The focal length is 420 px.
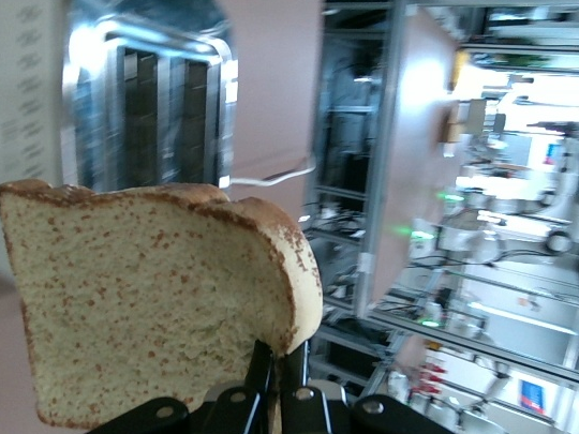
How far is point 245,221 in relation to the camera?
13.9cm

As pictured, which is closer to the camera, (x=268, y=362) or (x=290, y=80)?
(x=268, y=362)

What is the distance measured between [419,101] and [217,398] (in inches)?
68.01

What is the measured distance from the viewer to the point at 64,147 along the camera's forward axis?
243 millimetres

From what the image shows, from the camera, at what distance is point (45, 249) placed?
6.70 inches

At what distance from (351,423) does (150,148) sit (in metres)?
0.243

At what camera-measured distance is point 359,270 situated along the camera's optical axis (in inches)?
63.27

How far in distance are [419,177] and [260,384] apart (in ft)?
6.460

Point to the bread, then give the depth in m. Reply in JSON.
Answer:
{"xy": [145, 294], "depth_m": 0.161}

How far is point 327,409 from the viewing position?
11.2 centimetres

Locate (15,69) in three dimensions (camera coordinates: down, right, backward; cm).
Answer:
(-8.7, -16.1, -24.8)

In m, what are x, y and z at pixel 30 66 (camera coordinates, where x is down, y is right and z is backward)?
(-0.086, -0.149, -0.242)

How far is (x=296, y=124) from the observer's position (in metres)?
0.813

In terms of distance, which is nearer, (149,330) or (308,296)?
(308,296)

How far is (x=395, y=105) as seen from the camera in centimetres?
140.0

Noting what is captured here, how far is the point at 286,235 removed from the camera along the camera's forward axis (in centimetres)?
14.2

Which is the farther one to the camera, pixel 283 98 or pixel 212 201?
pixel 283 98

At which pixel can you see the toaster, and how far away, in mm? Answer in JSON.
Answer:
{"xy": [145, 111], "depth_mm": 286}

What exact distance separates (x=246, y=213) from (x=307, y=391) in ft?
0.194
